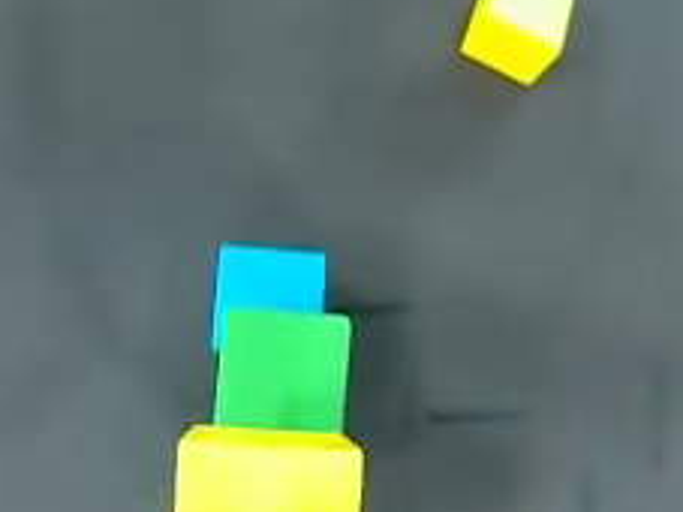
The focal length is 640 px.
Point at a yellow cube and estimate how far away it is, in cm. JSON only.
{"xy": [516, 34], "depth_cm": 19.5}
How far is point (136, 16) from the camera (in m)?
0.215
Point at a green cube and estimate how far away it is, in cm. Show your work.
Position in the image: (281, 359)
Opposite edges: (221, 365), (347, 374)
Size in the image = √((347 − 221)² + (374 − 365)²) = 126 px
True size ≈ 2.9 cm
Distance = focal length × true size / size in the image = 640 × 2.9 / 126 = 14.7 cm
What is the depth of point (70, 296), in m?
0.202
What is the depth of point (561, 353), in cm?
20.8
